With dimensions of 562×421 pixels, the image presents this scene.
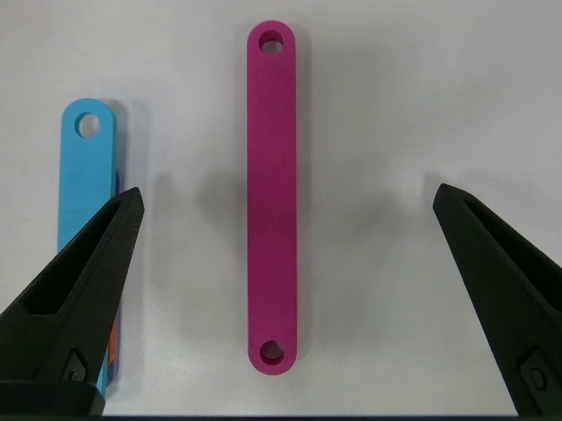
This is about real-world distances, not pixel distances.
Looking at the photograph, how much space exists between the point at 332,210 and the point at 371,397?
7.0cm

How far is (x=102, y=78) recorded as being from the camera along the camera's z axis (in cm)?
14.7

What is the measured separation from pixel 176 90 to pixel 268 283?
8.2 centimetres

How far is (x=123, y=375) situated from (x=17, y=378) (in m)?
0.089

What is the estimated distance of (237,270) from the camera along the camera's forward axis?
0.143 metres

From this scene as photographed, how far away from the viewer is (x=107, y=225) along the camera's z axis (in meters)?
0.106

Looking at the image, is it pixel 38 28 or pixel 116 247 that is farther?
pixel 38 28

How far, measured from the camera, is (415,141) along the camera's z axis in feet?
0.469

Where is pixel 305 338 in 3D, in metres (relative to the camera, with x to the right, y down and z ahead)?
(0.009, 0.047, 0.141)

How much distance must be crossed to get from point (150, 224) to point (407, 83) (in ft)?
0.363

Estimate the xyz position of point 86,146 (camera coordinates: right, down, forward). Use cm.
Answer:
(-7.0, -2.3, 13.4)

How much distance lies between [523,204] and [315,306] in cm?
8.3

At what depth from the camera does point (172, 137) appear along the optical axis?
0.146m

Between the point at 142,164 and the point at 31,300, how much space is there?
76 millimetres

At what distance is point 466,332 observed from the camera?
14.0 centimetres

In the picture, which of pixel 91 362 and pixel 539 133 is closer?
pixel 91 362

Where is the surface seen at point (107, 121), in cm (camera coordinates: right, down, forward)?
(-6.3, -3.2, 13.4)

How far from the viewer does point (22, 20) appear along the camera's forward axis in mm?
149

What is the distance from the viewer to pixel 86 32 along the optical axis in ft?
0.485

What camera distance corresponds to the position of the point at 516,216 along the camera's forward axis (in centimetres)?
14.1
